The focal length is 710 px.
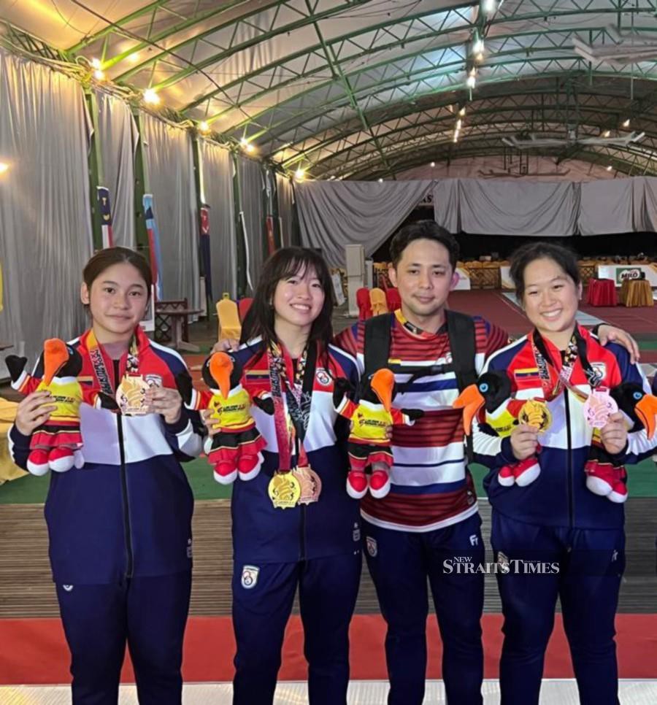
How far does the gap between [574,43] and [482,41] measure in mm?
1707

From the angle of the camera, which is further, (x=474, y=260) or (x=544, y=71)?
(x=474, y=260)

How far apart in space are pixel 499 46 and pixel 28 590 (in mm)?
15620

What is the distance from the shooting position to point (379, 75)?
16141mm

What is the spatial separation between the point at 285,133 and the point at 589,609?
58.5 feet

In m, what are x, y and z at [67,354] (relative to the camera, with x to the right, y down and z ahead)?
(-0.65, 0.00, 1.75)

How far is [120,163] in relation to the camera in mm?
11164

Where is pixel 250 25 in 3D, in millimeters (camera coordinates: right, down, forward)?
(-1223, -5152, 11164)

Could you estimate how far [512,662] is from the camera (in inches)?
74.4

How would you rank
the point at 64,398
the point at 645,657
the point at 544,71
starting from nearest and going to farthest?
the point at 64,398, the point at 645,657, the point at 544,71

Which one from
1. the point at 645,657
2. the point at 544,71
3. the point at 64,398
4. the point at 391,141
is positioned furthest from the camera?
the point at 391,141

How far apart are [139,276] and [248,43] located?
10.9 meters

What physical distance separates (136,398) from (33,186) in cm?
770

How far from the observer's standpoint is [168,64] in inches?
463

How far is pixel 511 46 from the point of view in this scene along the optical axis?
1585 cm

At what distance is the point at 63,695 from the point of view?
240 centimetres

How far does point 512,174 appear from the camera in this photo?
1188 inches

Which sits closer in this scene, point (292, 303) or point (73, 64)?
point (292, 303)

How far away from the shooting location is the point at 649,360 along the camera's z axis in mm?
8609

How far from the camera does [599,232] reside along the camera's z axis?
2328cm

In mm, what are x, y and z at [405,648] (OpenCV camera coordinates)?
(210, 808, 1937)

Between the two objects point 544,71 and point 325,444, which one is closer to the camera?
point 325,444

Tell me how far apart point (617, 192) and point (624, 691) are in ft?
76.1
